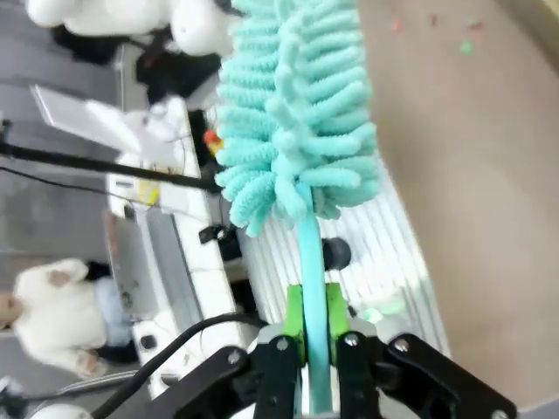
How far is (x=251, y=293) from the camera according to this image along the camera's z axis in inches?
35.06

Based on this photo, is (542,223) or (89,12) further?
(89,12)

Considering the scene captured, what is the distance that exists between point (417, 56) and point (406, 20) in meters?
0.095

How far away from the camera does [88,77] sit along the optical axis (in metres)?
2.822

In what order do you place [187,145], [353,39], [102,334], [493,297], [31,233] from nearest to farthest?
[353,39] → [493,297] → [187,145] → [102,334] → [31,233]

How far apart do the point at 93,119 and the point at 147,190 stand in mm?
367

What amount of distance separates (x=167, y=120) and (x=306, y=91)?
105.5 centimetres

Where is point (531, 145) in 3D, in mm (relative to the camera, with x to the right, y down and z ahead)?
(410, -115, 375)

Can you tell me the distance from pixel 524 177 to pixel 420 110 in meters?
0.219

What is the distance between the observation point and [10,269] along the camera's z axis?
1.672m

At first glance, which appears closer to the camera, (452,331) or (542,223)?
(542,223)

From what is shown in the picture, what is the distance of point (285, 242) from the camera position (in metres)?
0.833

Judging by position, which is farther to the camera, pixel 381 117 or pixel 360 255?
pixel 360 255

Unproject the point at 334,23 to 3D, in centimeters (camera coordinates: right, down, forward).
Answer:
(2.8, -9.0, 12.7)

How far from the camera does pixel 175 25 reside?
0.575 m

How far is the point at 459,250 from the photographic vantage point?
0.452 meters

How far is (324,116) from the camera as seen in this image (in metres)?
0.127

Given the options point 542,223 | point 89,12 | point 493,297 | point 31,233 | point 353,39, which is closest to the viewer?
point 353,39

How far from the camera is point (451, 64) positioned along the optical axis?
18.28 inches

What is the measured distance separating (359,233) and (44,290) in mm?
1236

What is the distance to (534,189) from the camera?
0.372m

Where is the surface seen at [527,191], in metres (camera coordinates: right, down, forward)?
(0.395, -0.041, 0.381)

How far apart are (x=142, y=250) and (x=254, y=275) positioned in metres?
0.418
